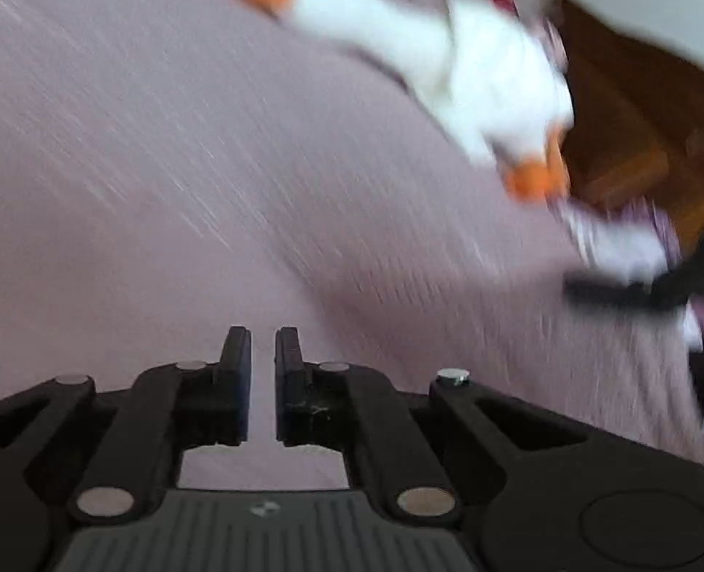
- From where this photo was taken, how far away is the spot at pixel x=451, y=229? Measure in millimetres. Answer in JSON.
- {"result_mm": 641}
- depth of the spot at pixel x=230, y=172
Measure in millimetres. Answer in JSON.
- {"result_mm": 397}
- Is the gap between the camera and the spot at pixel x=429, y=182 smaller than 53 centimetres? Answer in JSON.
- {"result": false}
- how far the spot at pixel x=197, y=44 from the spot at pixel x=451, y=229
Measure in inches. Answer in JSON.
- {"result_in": 14.0}
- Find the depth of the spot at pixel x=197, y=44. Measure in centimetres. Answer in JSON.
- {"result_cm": 51.9}
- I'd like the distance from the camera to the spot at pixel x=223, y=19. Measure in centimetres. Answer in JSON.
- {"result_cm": 62.2}
